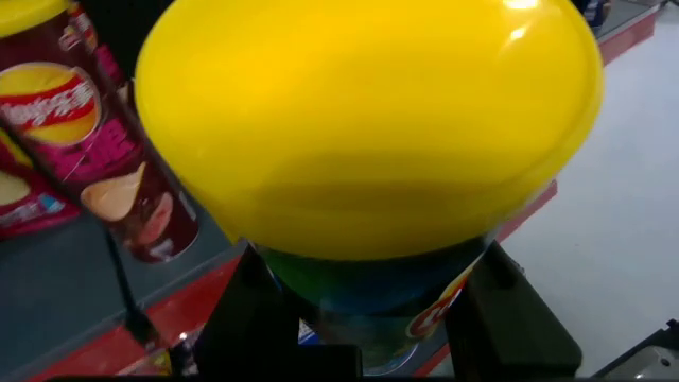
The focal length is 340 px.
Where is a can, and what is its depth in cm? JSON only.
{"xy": [65, 113], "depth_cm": 19.4}
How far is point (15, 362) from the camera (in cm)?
25.3
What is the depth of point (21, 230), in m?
0.341
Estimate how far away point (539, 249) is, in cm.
127.7
